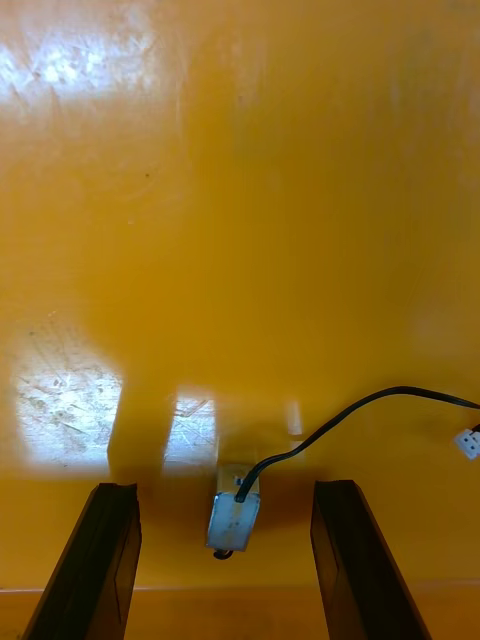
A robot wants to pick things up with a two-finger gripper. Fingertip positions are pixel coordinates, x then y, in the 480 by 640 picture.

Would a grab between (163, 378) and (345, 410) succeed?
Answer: No

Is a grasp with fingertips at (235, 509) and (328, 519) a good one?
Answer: No

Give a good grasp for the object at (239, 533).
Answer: [[168, 483], [298, 501]]

